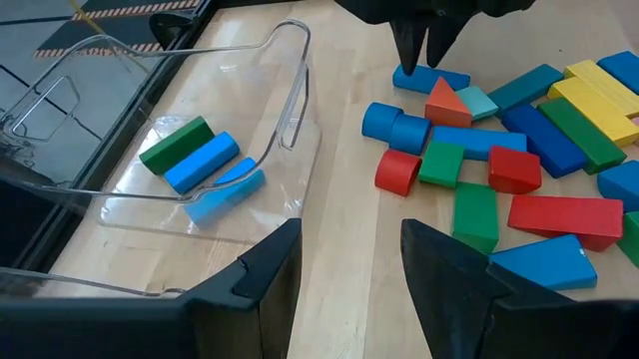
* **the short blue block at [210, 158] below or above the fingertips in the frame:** above
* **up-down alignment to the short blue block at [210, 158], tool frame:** down 2.9cm
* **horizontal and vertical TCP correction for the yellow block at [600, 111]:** right 22.0cm and up 2.1cm
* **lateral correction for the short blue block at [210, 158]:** left 12.0cm
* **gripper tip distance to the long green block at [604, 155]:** 24.7cm
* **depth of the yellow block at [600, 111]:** 26.5cm
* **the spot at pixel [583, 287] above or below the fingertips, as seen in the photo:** below
